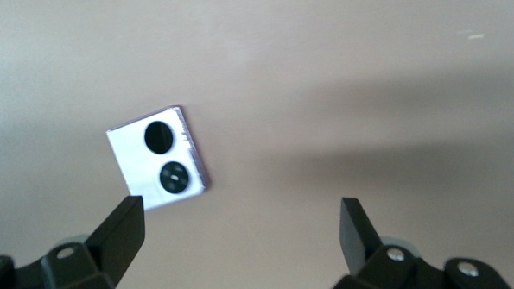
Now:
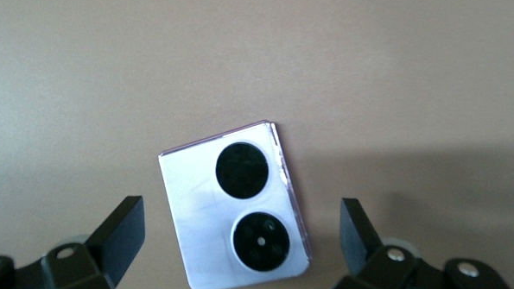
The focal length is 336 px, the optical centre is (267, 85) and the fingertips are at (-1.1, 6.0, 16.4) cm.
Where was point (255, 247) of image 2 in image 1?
[171, 181]
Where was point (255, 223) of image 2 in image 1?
[169, 167]
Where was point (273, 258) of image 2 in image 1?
[182, 186]
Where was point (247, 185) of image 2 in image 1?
[163, 146]
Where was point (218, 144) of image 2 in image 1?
[144, 122]
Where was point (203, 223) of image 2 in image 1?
[140, 170]
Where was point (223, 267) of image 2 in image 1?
[154, 194]
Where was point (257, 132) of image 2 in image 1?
[165, 114]
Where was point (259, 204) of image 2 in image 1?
[170, 156]
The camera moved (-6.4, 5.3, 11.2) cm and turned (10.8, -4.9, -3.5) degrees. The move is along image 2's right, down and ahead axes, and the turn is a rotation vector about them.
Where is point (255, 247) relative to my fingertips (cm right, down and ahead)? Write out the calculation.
In image 1: (171, 181)
Lens distortion: small
Corrected for the turn = (171, 181) rotated by (-10.8, 4.9, 3.5) degrees = (188, 246)
Shift in x = 188 - 255 = -67 px
Pixels from centre = 188 - 267 = -79 px
Depth = (focal length * move right - pixels from centre * move ahead) / shift = (336 * (-6.4) - (-79) * 11.2) / (-67) = (-2150.4 - (-884.8)) / (-67) = -1265.6 / (-67) = 18.9 cm
Right of the camera = (x - centre x) * depth / focal length = (255 - 267) * 18.9 / 336 = -0.7 cm
Down from the camera = (y - centre y) * depth / focal length = (247 - 85) * 18.9 / 336 = 9.1 cm
From the fingertips = (right, down, depth) - fingertips = (-0.7, 9.1, 18.9) - (-1.1, 6.0, 16.4) = (0.4, 3.1, 2.5) cm
Would the fingertips close on that exact spot? no
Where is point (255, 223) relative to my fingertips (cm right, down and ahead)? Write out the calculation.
In image 1: (169, 167)
Lens distortion: small
Corrected for the turn = (169, 167) rotated by (-10.8, 4.9, 3.5) degrees = (187, 230)
Shift in x = 187 - 255 = -68 px
Pixels from centre = 187 - 267 = -80 px
Depth = (focal length * move right - pixels from centre * move ahead) / shift = (336 * (-6.4) - (-80) * 11.2) / (-68) = (-2150.4 - (-896)) / (-68) = -1254.4 / (-68) = 18.4 cm
Right of the camera = (x - centre x) * depth / focal length = (255 - 267) * 18.4 / 336 = -0.7 cm
Down from the camera = (y - centre y) * depth / focal length = (223 - 85) * 18.4 / 336 = 7.6 cm
From the fingertips = (right, down, depth) - fingertips = (-0.7, 7.6, 18.4) - (-1.1, 6.0, 16.4) = (0.4, 1.6, 2.0) cm
Would the fingertips close on that exact spot? no
